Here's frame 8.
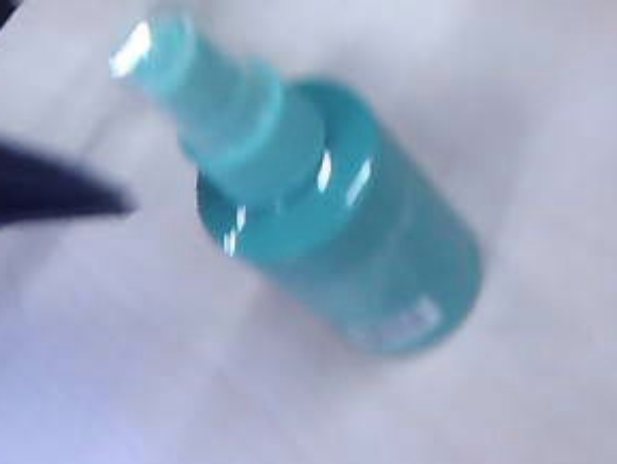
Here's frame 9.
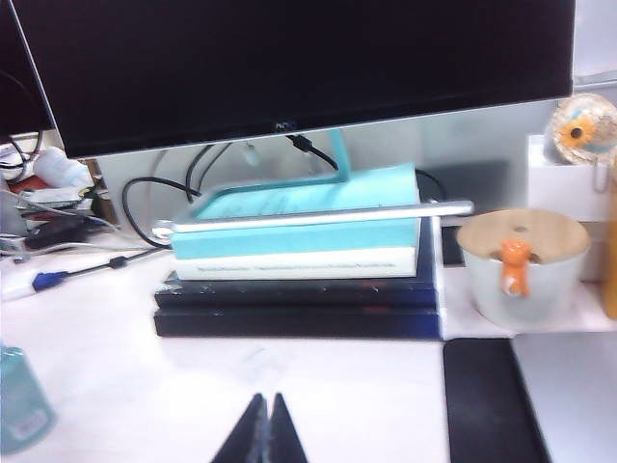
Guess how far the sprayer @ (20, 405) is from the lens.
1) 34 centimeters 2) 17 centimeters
1
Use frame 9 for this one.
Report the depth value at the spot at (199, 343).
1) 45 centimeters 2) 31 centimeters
1
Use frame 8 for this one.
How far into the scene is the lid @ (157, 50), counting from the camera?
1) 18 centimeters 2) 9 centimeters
1
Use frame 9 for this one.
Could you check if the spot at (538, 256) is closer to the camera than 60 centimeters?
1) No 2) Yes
2
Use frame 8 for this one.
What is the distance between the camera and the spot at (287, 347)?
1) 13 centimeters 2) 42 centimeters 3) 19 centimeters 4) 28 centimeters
4
